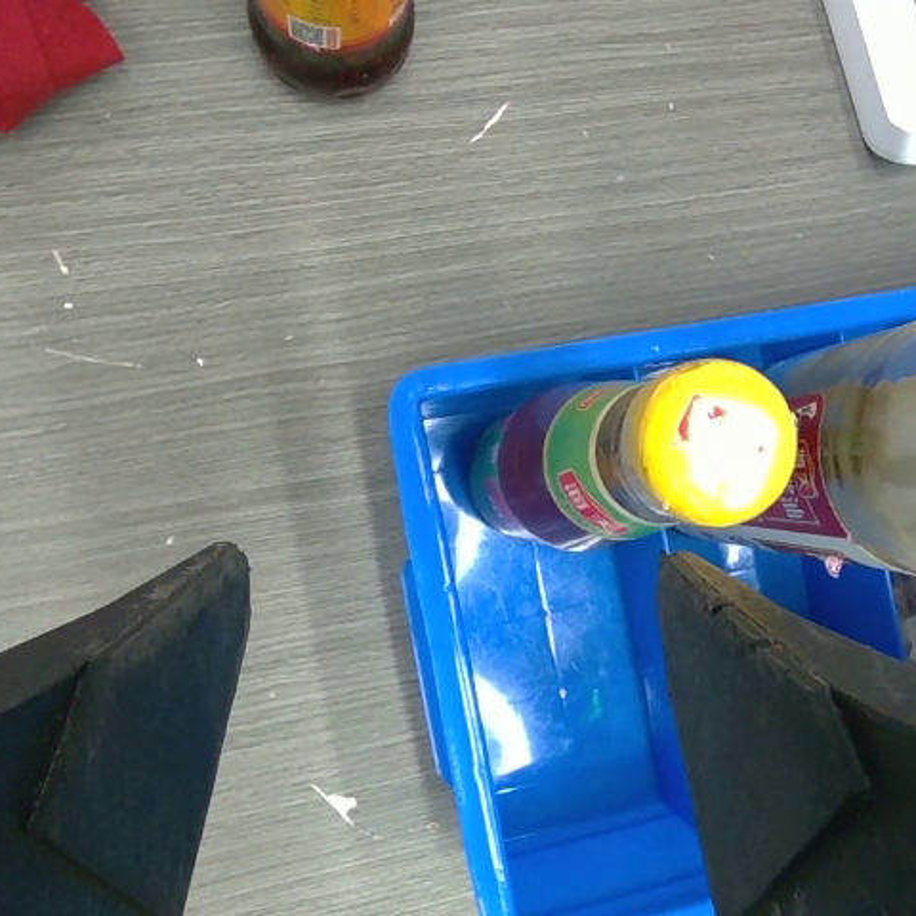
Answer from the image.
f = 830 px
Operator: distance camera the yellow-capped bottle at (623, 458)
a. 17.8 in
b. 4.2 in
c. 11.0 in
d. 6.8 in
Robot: d
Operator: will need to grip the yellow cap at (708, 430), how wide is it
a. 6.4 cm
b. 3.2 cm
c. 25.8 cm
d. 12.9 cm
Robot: b
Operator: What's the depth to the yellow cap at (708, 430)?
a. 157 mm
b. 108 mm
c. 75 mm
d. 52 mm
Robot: a
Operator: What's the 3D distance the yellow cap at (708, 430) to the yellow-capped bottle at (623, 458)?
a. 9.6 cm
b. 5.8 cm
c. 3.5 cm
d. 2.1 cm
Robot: d
